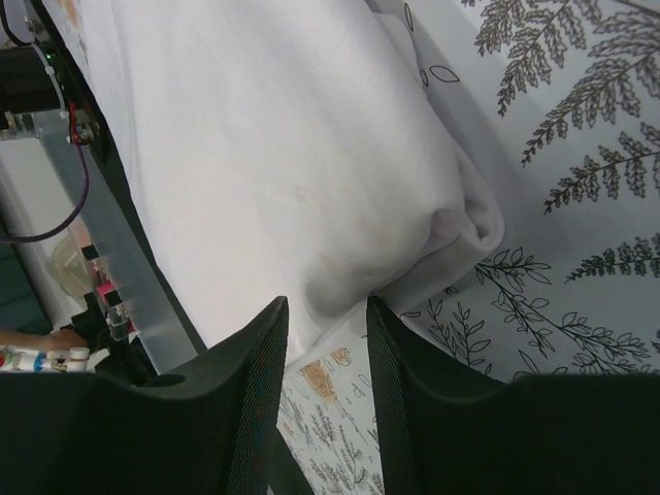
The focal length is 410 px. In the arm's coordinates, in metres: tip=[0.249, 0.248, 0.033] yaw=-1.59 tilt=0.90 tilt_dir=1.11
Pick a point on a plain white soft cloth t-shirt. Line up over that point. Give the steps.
Plain white soft cloth t-shirt: pixel (296, 170)
Where the gripper would land: (326, 304)
Gap right in the image ≈ -0.013 m
Gap up in the image ≈ 0.048 m
Image right, in the arm's axes = (cos(yaw), sin(yaw)) = (cos(-1.59), sin(-1.59)) = (-0.019, -1.000)
Image up, in the arm's axes = (-sin(yaw), cos(yaw)) = (1.000, -0.019)
Move = gap right · image right + gap up · image up = -0.013 · (-0.019, -1.000) + 0.048 · (1.000, -0.019) = (0.048, 0.012) m
Goal = tip + move = (0.249, 0.248) + (0.048, 0.012) = (0.297, 0.260) m
Distance to move = √(0.048² + 0.012²) = 0.049 m
Lined up before the move (within 0.02 m)? 0.049 ≥ 0.02, so no
